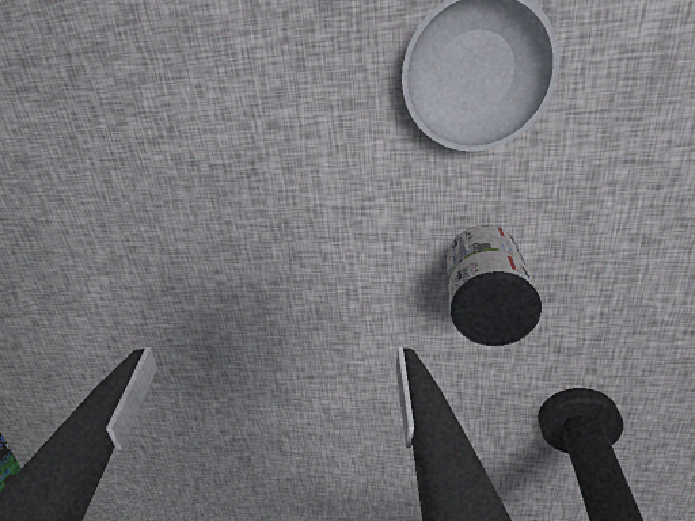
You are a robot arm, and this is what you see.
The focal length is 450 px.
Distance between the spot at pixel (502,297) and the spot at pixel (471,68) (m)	0.201
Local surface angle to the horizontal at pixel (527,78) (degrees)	40
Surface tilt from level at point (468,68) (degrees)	0
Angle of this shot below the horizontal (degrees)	62
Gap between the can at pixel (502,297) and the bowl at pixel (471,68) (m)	0.084
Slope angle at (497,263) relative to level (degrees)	90
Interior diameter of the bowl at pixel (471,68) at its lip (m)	0.114
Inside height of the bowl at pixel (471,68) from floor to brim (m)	0.034
